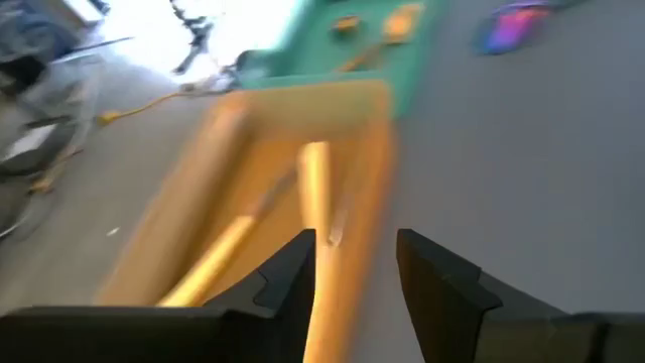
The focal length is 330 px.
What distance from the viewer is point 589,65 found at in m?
0.27

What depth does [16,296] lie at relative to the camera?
1.76m

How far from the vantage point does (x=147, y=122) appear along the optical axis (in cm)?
227.0

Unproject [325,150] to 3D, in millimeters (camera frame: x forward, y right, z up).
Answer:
(318, -1, 33)

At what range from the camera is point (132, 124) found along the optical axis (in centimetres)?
233.6

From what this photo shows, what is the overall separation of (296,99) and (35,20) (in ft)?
13.81

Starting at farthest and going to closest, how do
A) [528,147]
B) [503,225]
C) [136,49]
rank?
1. [136,49]
2. [528,147]
3. [503,225]

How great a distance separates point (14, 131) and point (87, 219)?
1680 mm

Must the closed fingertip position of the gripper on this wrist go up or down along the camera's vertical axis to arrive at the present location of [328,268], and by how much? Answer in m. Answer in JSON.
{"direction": "down", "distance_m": 0.045}

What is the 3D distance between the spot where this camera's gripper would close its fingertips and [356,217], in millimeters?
103

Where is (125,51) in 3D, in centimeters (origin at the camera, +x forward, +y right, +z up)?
(315.8, -195.6, 129.9)

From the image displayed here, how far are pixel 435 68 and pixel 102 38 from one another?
14.067ft

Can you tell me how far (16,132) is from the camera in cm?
276.8

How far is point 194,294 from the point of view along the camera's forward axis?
27.3 centimetres

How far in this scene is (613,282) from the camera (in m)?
0.19

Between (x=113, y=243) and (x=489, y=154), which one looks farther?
(x=113, y=243)

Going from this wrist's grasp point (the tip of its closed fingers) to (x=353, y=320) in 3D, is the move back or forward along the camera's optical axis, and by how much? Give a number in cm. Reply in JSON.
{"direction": "forward", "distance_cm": 11.9}

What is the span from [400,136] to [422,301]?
0.23 m

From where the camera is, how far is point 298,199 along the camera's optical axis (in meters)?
0.30

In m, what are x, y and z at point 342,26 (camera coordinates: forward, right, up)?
(0.416, 0.021, 0.203)

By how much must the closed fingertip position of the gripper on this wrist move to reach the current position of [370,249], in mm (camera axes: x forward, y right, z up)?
(142, 24, -31)

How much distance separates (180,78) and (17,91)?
1.97 metres

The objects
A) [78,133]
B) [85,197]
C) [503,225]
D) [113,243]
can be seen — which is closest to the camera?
[503,225]

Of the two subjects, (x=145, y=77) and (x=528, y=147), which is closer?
(x=528, y=147)

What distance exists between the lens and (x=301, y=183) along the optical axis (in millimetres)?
310

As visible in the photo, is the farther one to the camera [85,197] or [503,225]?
[85,197]
